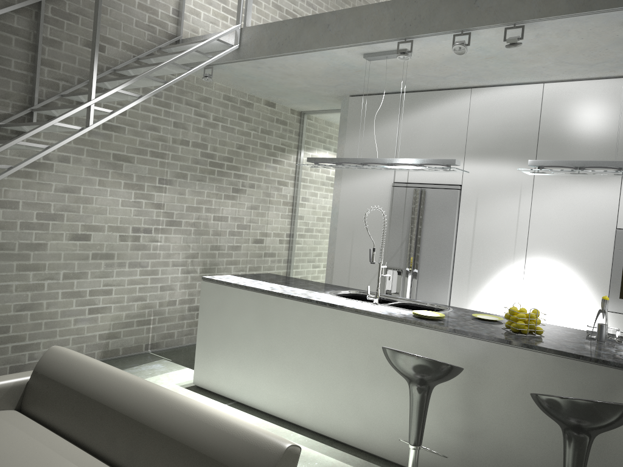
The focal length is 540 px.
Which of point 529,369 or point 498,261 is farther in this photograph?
point 498,261

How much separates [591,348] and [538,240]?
1891 millimetres

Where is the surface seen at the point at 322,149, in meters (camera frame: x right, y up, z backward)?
(0.14, 1.11, -7.14)

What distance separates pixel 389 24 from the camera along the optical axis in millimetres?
4143

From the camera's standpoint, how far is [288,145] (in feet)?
23.7

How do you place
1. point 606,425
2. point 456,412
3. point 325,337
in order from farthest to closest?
point 325,337, point 456,412, point 606,425

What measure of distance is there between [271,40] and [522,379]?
3.50 metres

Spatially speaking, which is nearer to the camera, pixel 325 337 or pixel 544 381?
pixel 544 381

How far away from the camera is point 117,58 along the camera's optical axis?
16.7ft

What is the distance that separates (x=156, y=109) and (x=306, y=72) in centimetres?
158

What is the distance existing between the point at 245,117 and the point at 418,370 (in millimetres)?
4478

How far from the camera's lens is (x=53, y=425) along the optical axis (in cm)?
281

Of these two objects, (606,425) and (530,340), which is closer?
(606,425)

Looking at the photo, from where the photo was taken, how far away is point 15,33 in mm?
4359

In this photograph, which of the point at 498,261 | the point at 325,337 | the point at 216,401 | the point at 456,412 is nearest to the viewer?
the point at 456,412

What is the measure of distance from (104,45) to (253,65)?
4.52ft

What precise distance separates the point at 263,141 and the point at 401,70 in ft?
7.82

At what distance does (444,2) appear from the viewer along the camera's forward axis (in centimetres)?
388

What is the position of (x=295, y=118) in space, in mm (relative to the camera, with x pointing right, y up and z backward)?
(-210, 1559, -7293)

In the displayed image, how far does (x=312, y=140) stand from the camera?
724 centimetres

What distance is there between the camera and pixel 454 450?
3.34 metres

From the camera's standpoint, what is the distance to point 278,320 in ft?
13.8

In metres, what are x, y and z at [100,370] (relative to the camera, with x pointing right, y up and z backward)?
(-1.10, -0.71, -2.81)
